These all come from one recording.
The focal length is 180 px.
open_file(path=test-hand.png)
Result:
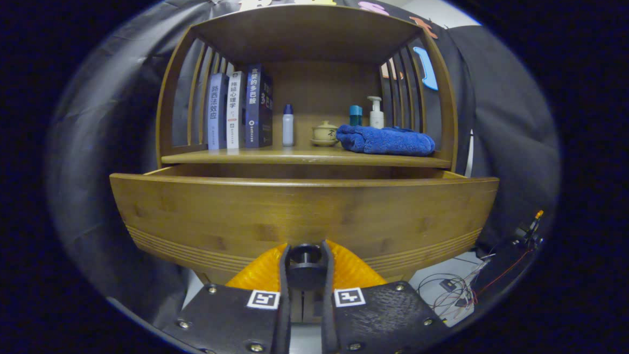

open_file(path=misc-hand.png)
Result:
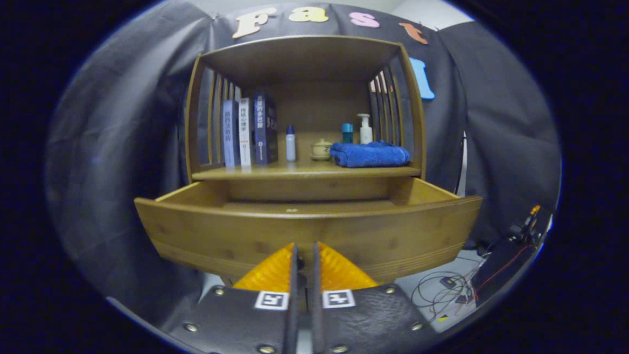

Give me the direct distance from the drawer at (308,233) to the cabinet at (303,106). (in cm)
approximately 63.5 centimetres
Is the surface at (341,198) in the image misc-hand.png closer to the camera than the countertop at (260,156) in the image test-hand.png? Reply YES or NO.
NO
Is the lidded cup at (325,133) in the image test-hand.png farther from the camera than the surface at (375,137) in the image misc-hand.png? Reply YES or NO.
NO
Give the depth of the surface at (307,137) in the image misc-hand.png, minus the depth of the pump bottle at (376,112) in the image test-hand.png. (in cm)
19.5 centimetres
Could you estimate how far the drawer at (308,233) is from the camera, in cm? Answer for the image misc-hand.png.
approximately 14.3 centimetres
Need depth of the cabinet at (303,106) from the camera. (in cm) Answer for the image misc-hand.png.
approximately 65.1 centimetres
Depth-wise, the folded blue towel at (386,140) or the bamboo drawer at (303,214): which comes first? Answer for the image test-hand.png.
the bamboo drawer
